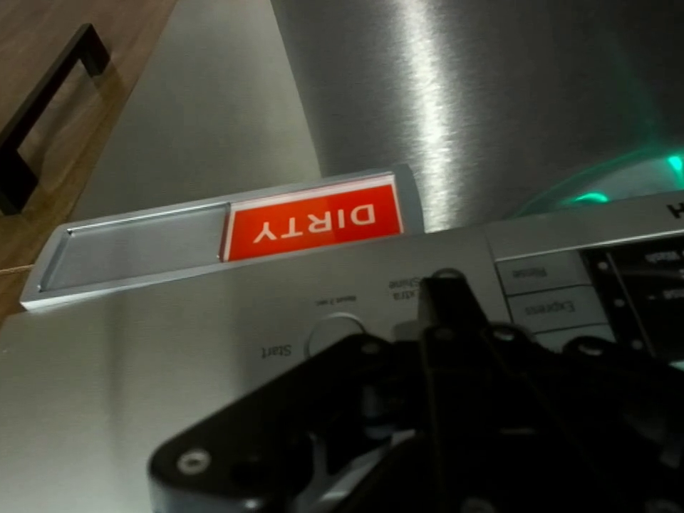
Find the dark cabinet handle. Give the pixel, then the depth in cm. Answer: (x=32, y=111), 35.8 cm
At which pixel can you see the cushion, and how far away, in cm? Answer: This photo doesn't show any cushion.
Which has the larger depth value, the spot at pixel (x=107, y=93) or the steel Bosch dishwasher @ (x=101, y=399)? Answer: the spot at pixel (x=107, y=93)
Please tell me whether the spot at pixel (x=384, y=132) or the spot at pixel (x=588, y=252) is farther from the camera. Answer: the spot at pixel (x=384, y=132)
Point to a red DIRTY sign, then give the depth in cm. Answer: (x=315, y=220), 23.3 cm
